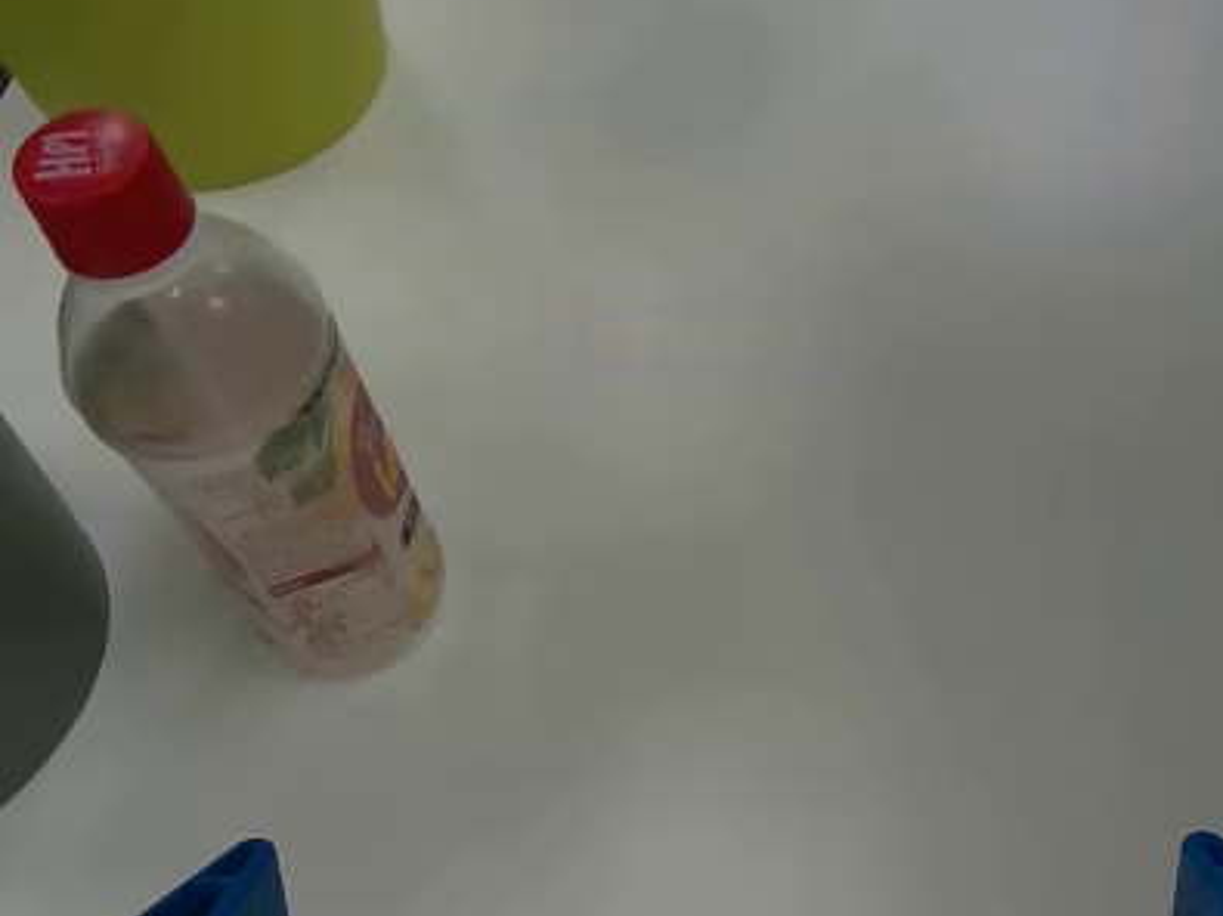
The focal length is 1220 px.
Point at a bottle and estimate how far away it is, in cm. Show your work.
Pixel: (243, 406)
Edge pixels: (130, 466), (323, 302)
Apparent size = sqrt((323 - 130)^2 + (466 - 302)^2) = 253 px
True size: about 6.3 cm
Depth = focal length * true size / apparent size = 1220 * 6.3 / 253 = 30.4 cm
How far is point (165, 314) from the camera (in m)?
0.280
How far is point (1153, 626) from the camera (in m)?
0.425
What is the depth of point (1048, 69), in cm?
56.7
